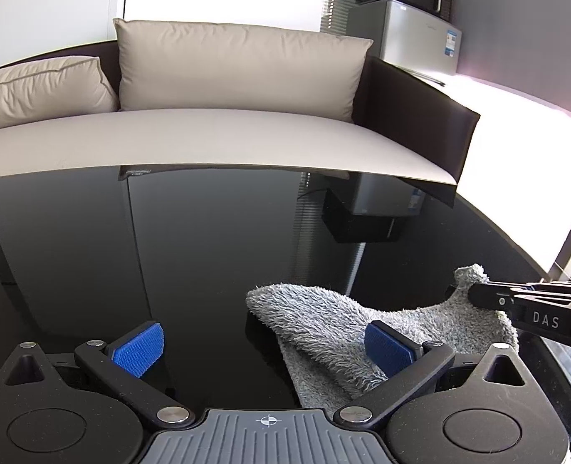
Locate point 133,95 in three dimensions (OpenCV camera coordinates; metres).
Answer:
(-0.607, -0.565, 1.064)

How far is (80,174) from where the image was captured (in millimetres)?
344

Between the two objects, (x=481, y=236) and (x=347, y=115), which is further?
(x=347, y=115)

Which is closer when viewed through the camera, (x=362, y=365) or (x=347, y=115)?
(x=362, y=365)

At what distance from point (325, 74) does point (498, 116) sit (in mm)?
808

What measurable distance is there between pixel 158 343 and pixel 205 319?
0.211ft

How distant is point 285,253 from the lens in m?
0.252

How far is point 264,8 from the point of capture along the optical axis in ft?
3.876

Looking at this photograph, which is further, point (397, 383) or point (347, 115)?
point (347, 115)

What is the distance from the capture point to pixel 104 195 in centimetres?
30.4

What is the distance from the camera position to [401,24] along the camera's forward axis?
1139mm

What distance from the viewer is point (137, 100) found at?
1.071 meters

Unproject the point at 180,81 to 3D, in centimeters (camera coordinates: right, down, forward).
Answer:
(-39.3, -58.6, 104.5)

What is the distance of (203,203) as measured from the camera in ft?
0.998

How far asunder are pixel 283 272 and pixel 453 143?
33.19 inches

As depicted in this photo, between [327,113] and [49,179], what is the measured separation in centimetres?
109.5

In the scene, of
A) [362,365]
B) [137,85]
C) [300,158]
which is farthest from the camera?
[137,85]

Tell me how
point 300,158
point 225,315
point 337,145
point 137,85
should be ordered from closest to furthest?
point 225,315
point 300,158
point 337,145
point 137,85

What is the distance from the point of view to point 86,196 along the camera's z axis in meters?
0.299

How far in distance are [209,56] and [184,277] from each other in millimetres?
1081

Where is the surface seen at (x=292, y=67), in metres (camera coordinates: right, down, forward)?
(0.034, -0.641, 1.086)

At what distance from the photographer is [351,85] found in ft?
3.826

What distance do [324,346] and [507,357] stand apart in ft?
0.345
